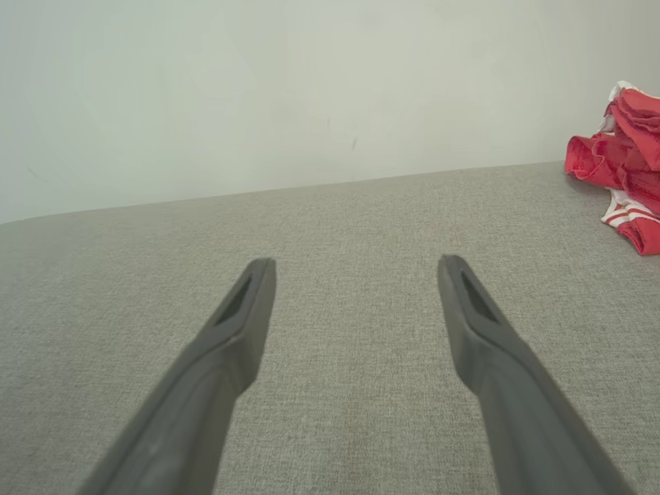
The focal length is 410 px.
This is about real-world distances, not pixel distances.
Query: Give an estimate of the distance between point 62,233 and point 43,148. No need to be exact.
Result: 383mm
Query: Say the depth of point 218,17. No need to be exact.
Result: 596mm
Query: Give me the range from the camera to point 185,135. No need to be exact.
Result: 689mm
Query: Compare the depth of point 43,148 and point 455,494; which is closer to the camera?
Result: Point 455,494
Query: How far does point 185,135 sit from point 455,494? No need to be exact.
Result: 662mm
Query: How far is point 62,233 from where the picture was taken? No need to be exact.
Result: 461mm
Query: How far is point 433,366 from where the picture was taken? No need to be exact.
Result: 213mm
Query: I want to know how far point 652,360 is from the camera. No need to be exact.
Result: 188mm
